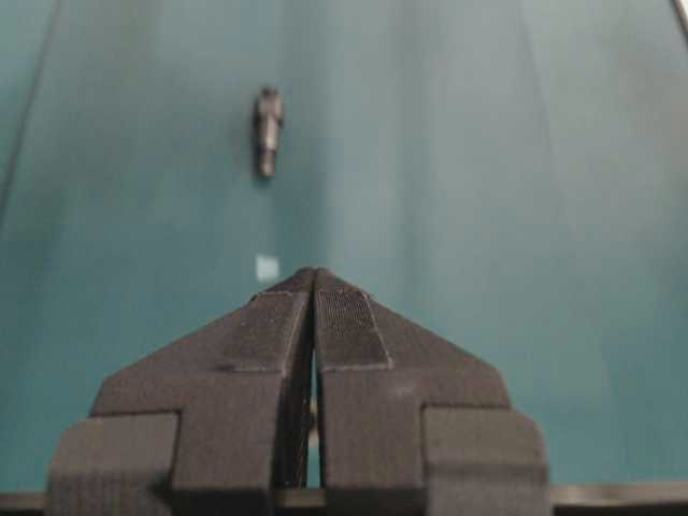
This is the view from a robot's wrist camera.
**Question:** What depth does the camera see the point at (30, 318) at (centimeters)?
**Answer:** Around 32.7 centimeters

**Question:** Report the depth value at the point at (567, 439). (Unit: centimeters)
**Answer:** Around 32.5 centimeters

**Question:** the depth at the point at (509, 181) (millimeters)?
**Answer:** Around 399 millimeters

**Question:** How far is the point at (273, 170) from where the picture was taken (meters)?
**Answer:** Around 0.383 meters

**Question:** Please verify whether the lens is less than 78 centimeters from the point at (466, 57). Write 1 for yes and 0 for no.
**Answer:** 1

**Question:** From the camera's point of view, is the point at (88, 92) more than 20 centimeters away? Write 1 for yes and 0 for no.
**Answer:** 1

